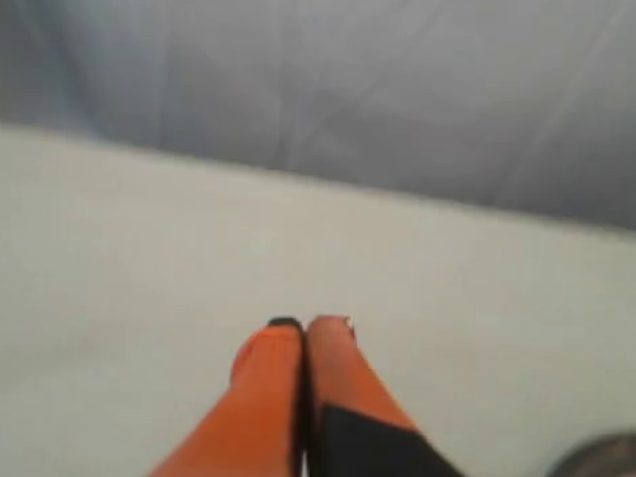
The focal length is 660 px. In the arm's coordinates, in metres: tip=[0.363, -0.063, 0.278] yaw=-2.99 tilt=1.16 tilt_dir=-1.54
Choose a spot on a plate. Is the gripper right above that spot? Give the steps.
Plate: at (607, 462)
Spot straight below the gripper: below the picture
Gap right in the picture ≈ 0.290 m
Gap up in the picture ≈ 0.127 m
Picture right, in the arm's axes = (cos(yaw), sin(yaw)) = (cos(-2.99), sin(-2.99)) = (-0.989, -0.151)
Picture up, in the arm's axes = (-sin(yaw), cos(yaw)) = (0.151, -0.989)
Move = gap right × picture right + gap up × picture up = 0.290 × (-0.989, -0.151) + 0.127 × (0.151, -0.989) = (-0.268, -0.169) m
Goal = tip + move = (0.363, -0.063) + (-0.268, -0.169) = (0.095, -0.232) m
Length of the move = √((-0.268)² + (-0.169)²) = 0.317 m
Lined up (within 0.02 m)? 0.317 ≥ 0.02, so no
